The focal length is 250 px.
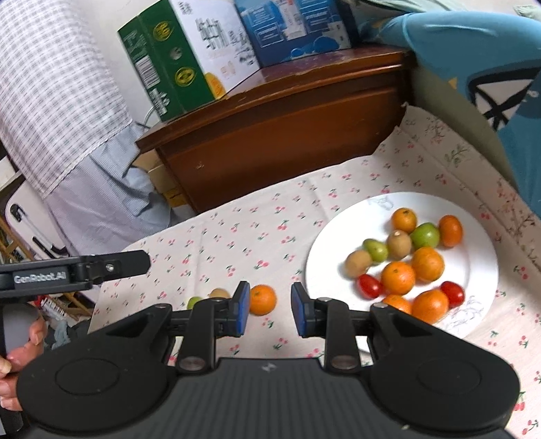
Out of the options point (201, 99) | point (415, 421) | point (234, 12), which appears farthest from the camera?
point (234, 12)

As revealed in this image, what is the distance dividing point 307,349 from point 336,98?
346 millimetres

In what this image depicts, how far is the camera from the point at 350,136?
40.0 cm

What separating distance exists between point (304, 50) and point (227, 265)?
0.495m

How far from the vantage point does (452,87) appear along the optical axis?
8.48 inches

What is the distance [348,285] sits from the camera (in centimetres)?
24.7

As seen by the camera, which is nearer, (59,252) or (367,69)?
(367,69)

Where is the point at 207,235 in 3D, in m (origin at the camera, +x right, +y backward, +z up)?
(-0.098, -0.396, -0.025)

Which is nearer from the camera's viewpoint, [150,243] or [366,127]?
[366,127]

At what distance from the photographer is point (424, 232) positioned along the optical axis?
227 mm

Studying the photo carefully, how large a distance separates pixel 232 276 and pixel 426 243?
0.231m

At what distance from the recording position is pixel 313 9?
41.0 cm

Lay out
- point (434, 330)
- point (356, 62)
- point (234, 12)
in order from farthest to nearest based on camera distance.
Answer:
1. point (234, 12)
2. point (356, 62)
3. point (434, 330)

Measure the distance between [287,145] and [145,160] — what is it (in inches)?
17.63

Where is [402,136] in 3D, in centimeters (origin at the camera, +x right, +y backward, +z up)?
(20.5, -35.0, 13.1)

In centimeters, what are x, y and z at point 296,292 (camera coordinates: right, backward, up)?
(1.3, -12.4, -3.6)

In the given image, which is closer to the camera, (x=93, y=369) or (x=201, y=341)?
(x=93, y=369)

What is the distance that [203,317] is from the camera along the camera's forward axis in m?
0.079

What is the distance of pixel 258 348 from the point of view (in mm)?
232

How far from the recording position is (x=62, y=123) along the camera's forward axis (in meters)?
0.453

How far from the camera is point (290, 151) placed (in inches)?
16.85

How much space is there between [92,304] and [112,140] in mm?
640

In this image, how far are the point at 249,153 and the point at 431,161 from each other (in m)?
0.293
